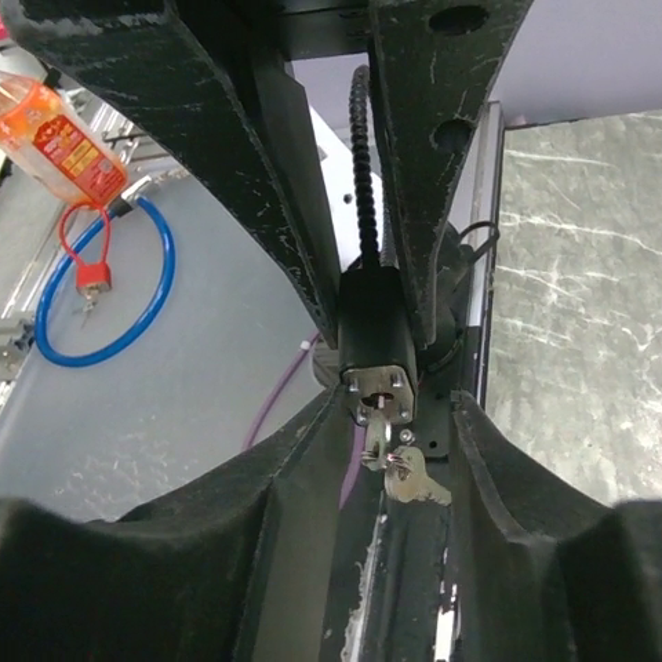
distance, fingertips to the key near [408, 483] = 2.7 cm.
